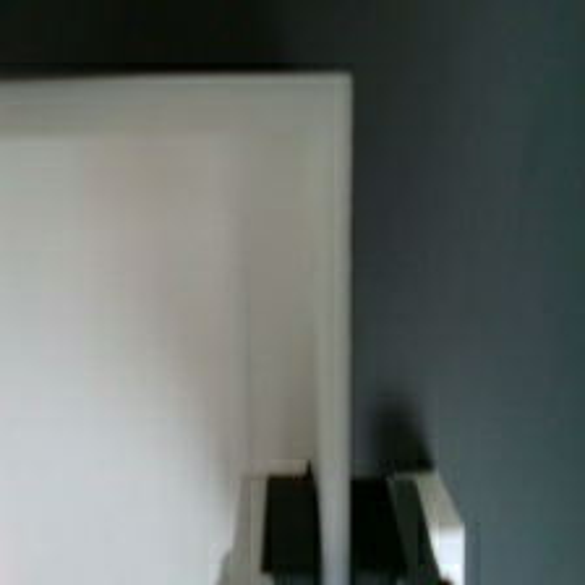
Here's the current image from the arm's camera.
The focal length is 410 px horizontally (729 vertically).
What's the z-distance of the spot at pixel <312, 40> from the camera in mm? Answer in JSON.
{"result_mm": 171}
The spot at pixel <424, 223> is how far from the camera in mm? Answer in JSON.
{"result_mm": 181}
The spot at pixel <536, 155> — depth in mm? Answer in JSON.
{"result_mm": 179}
Check whether the distance from the camera to the spot at pixel <100, 63> is below 400 millimetres. Answer in JSON.
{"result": true}
What's the camera's distance to the spot at pixel <460, 343> in mm? Answer in JSON.
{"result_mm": 189}
Determine whether the spot at pixel <411, 296> is positioned at a distance of less than 360 millimetres from the camera. Answer in JSON.
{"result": true}
How long would a straight line from the spot at pixel <100, 63> to the spot at pixel <536, 155> be in mm? Answer in JSON.
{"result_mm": 185}
what's the real distance the spot at pixel <460, 343> to the spot at pixel <312, 40>
Answer in mm. Answer in JSON.
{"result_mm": 101}
